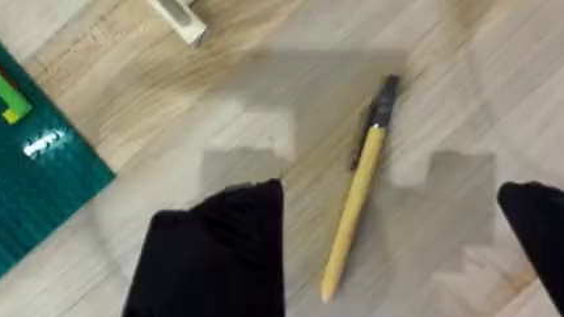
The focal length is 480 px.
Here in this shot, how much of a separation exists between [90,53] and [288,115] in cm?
13.1

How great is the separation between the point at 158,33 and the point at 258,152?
0.10 m

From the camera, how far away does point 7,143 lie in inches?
11.86

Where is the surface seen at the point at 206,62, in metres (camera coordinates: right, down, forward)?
(-0.048, -0.060, 0.300)

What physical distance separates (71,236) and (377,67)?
222 millimetres

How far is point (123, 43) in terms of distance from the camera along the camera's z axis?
11.82 inches

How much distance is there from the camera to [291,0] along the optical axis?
29.7 cm

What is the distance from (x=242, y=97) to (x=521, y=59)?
0.17 m

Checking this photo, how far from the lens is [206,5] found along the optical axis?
298 millimetres

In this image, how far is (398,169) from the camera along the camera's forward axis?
300mm

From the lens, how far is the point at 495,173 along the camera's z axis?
0.980 ft

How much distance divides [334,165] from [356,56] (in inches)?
2.73

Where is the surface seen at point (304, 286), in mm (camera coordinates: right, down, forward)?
(14, 81, 304)

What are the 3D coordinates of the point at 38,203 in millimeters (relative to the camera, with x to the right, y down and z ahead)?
(-154, 29, 303)

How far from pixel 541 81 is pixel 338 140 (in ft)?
0.43

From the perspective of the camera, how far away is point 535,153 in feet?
0.98

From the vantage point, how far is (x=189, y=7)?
292mm

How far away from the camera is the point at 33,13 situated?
301mm
